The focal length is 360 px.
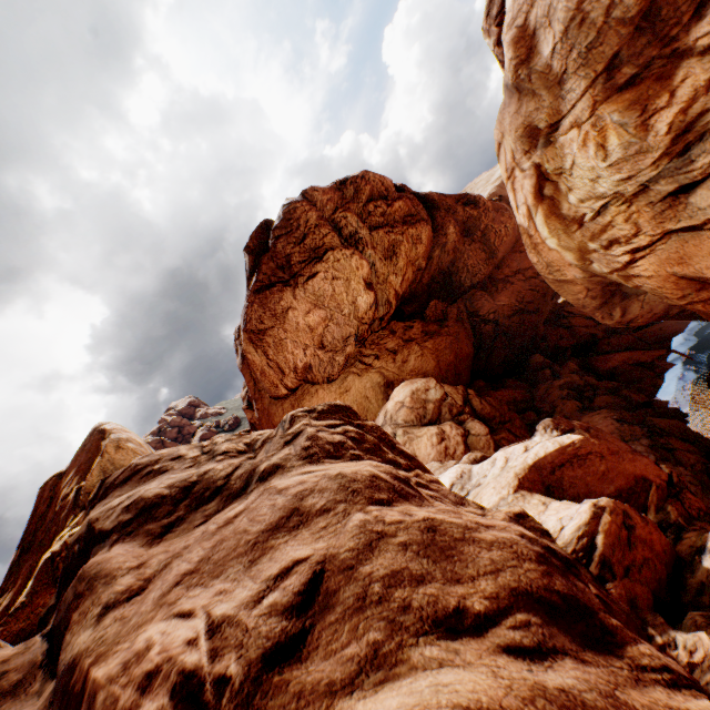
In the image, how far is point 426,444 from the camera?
75.8 feet

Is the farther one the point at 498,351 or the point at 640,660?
the point at 498,351

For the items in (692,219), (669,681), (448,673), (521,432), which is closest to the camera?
(448,673)

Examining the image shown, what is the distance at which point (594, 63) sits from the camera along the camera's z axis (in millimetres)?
12742

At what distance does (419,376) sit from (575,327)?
23.0m

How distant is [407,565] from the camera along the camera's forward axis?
6078 millimetres

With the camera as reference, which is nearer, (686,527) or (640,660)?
(640,660)

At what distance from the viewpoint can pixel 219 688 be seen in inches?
181

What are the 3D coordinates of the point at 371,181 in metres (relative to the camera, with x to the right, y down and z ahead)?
(1.37, -14.77, 30.20)

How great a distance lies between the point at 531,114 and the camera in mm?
16234

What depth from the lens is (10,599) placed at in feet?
72.1

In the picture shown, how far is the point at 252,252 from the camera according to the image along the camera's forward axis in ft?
113

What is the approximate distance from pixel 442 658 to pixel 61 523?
2756 centimetres

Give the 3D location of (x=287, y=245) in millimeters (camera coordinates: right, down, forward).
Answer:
(-5752, -9364, 30422)

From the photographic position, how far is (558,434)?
13289mm

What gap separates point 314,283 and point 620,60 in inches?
843

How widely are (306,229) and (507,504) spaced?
25305 mm

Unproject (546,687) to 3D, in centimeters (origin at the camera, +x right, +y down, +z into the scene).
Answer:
(230, 400, 427)

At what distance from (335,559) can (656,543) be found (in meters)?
9.25

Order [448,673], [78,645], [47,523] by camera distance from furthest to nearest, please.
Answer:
[47,523], [78,645], [448,673]

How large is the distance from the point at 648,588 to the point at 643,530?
136 cm

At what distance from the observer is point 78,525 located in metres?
20.0

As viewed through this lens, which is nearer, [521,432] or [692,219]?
[692,219]
